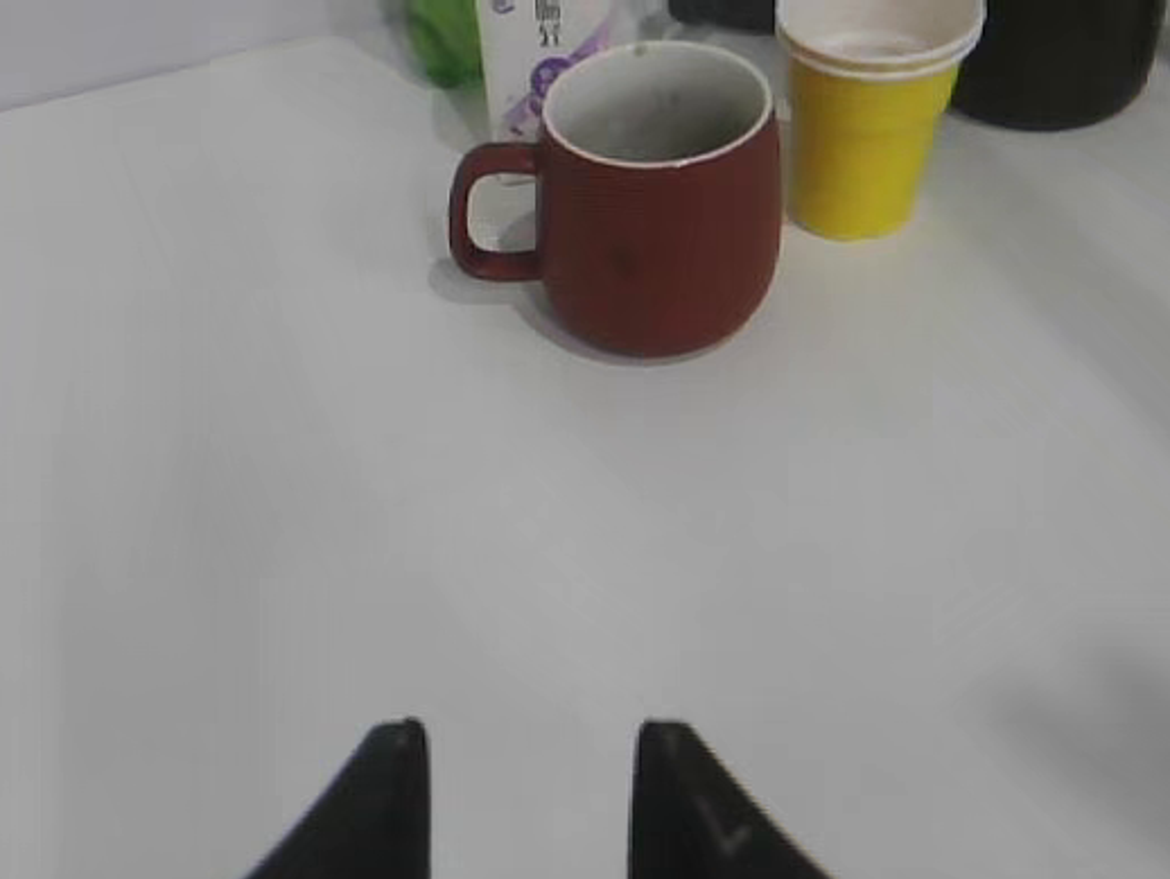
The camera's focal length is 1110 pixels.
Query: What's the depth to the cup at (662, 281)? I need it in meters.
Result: About 0.380 m
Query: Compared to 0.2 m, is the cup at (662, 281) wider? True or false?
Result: False
